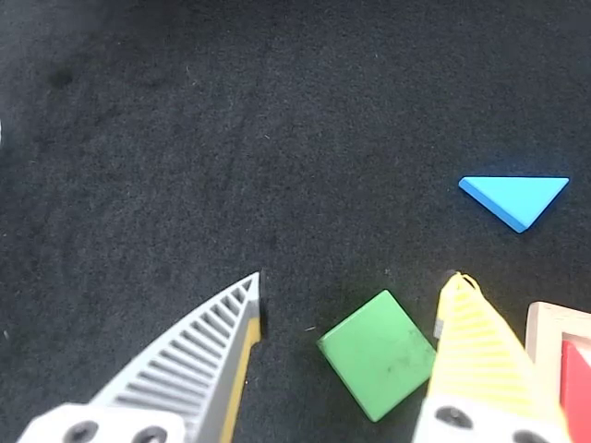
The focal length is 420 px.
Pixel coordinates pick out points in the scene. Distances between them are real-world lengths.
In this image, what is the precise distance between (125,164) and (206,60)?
0.071 metres

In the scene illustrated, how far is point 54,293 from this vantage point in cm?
17.8

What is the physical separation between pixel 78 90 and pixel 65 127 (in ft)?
0.073

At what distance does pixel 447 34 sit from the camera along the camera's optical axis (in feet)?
0.749

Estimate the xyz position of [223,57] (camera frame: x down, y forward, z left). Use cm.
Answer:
(-8.5, 22.4, 3.3)

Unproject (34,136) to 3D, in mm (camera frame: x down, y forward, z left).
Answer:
(-39, 207, 123)

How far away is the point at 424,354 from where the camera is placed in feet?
0.526

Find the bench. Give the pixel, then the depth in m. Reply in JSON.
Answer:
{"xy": [185, 139], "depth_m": 0.206}

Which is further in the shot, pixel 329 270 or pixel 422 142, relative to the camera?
pixel 422 142

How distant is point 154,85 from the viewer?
0.715 ft

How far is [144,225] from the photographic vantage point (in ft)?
0.621

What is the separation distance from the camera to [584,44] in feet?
0.737

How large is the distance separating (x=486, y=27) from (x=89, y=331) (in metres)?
0.249

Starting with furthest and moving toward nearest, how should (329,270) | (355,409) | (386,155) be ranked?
(386,155), (329,270), (355,409)

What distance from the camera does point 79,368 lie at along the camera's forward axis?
16.7 centimetres

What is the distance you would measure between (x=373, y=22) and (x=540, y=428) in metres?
0.216

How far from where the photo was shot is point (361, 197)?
19.4 cm

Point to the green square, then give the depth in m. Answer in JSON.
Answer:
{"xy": [376, 353], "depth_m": 0.160}

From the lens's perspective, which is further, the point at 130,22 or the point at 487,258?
the point at 130,22
